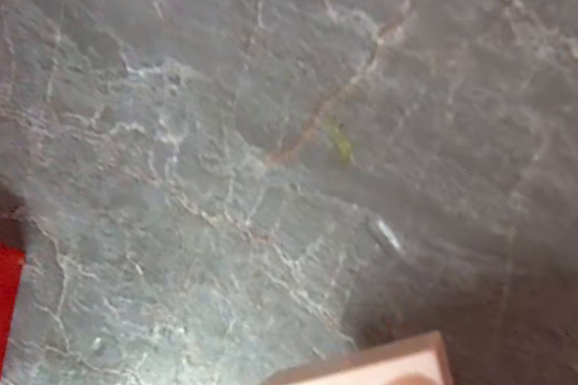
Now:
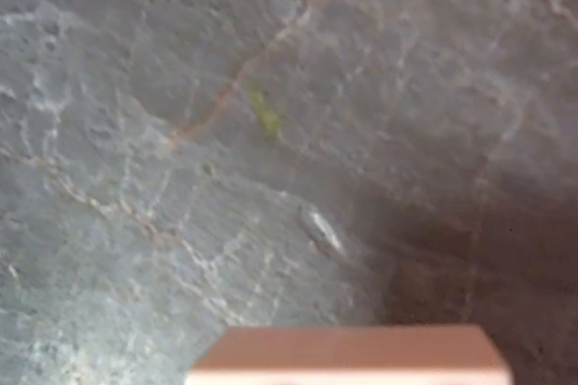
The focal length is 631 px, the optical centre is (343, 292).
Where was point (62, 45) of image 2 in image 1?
[182, 91]
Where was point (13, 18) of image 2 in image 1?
[145, 71]
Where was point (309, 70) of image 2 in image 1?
[376, 107]
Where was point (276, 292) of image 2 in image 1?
[348, 285]
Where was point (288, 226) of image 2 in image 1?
[358, 232]
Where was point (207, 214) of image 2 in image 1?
[294, 223]
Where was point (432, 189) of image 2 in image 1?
[476, 200]
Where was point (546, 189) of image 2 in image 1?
[570, 200]
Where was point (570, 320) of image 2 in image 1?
out of view
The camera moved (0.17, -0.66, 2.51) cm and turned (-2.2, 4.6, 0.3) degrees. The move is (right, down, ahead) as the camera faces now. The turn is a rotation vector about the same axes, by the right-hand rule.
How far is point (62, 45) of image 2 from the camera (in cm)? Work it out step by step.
In image 1: (182, 91)
Lens distortion: small, but non-square pixels can throw off triangulation
Depth by eye ≈ 10.8 cm
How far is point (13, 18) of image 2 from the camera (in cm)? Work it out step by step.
In image 1: (145, 71)
Lens distortion: small, but non-square pixels can throw off triangulation
Depth by eye ≈ 10.8 cm
